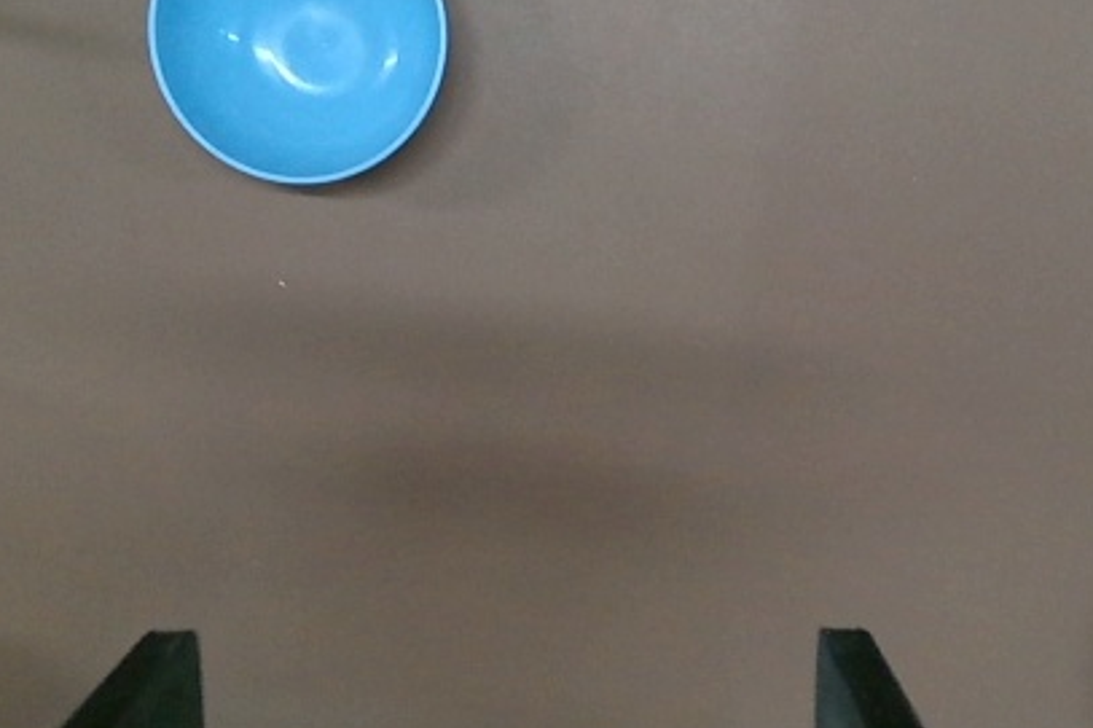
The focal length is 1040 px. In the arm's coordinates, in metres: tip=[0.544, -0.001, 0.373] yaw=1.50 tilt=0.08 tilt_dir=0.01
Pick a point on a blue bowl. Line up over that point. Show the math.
Blue bowl: at (296, 4)
Where the gripper would land: (553, 258)
Error right in the picture ≈ -0.120 m
Error up in the picture ≈ 0.129 m
Picture right, in the arm's axes = (cos(yaw), sin(yaw)) = (cos(1.50), sin(1.50)) = (0.071, 0.997)
Picture up, in the arm's axes = (-sin(yaw), cos(yaw)) = (-0.997, 0.071)
Move = error right × picture right + error up × picture up = -0.120 × (0.071, 0.997) + 0.129 × (-0.997, 0.071) = (-0.137, -0.110) m
New position = tip + move = (0.544, -0.001) + (-0.137, -0.110) = (0.407, -0.111) m
Distance to move = √((-0.137)² + (-0.110)²) = 0.176 m
Lined up to begin with (within 0.02 m)? 0.176 ≥ 0.02, so no
